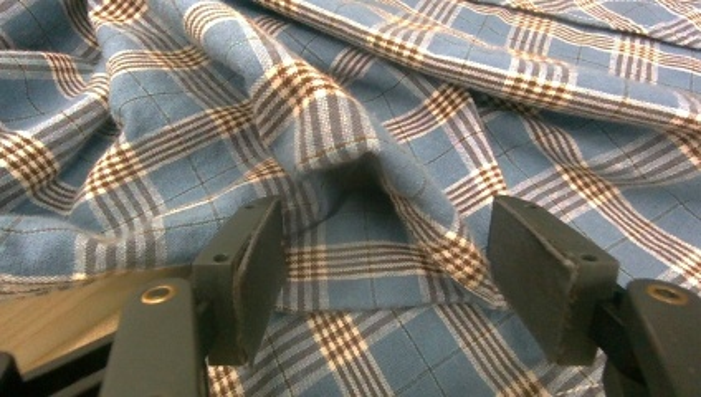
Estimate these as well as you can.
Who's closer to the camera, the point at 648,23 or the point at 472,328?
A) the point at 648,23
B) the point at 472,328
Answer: B)
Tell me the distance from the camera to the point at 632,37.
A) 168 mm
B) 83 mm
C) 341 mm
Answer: A)
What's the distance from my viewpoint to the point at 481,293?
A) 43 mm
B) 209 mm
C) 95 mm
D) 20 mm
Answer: C)
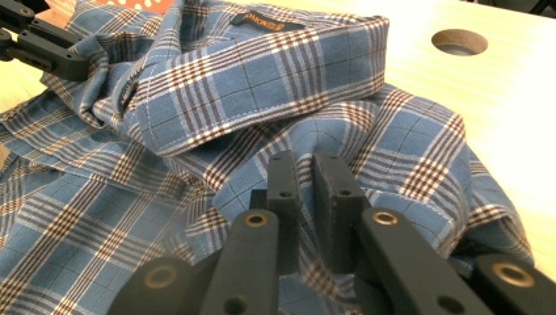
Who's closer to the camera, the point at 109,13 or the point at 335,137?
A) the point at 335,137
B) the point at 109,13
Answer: A)
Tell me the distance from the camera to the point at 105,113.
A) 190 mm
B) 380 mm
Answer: A)
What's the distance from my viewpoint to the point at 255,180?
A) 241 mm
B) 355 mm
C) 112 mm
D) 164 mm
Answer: C)
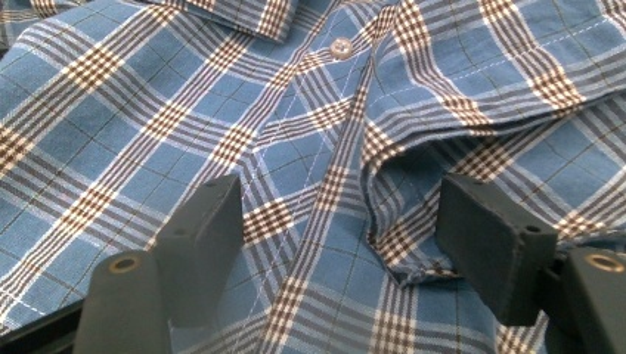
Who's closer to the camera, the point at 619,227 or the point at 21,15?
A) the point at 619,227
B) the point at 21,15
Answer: A)
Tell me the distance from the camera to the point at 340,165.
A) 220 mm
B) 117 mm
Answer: B)
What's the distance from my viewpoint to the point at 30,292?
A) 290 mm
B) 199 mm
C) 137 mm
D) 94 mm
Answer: D)
